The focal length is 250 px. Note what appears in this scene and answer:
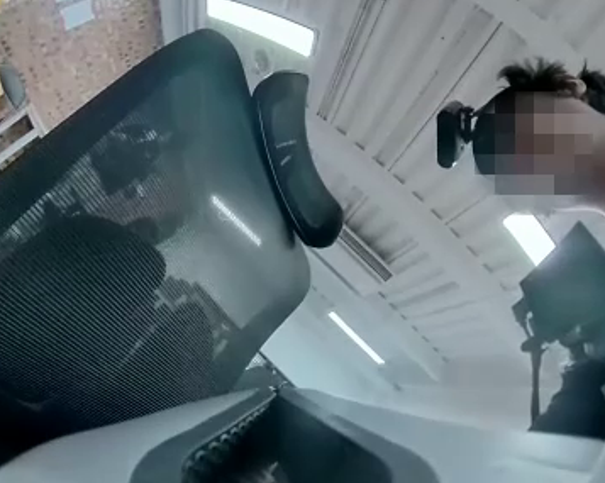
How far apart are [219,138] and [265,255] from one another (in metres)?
0.206

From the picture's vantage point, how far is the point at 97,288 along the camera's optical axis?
0.194 m

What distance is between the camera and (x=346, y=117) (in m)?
2.311

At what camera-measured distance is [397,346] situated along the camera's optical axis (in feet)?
11.477

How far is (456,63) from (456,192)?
1011 mm

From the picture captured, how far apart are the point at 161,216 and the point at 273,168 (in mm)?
226

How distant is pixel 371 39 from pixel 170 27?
7.142 ft

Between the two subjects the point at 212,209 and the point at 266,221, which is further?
the point at 266,221

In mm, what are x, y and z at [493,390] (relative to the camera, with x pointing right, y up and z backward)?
(2233, -1642, -2326)

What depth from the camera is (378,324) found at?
355.5cm

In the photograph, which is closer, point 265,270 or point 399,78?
point 265,270

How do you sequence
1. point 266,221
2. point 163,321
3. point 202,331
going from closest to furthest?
point 163,321 < point 202,331 < point 266,221

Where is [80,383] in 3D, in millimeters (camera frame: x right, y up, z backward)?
(-220, -143, -177)

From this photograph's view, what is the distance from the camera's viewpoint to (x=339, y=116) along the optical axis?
2341 millimetres

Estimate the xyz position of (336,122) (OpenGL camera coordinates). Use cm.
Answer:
(34.8, 116.6, -241.4)

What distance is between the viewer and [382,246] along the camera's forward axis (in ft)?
9.911

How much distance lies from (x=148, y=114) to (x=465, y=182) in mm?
2296

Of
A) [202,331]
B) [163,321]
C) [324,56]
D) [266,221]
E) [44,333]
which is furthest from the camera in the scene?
[324,56]

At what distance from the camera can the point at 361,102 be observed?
210.3 cm

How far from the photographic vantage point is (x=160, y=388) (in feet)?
0.863

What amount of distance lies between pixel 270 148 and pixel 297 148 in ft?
0.267

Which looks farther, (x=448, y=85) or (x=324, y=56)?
(x=324, y=56)

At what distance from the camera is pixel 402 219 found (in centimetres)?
230.9
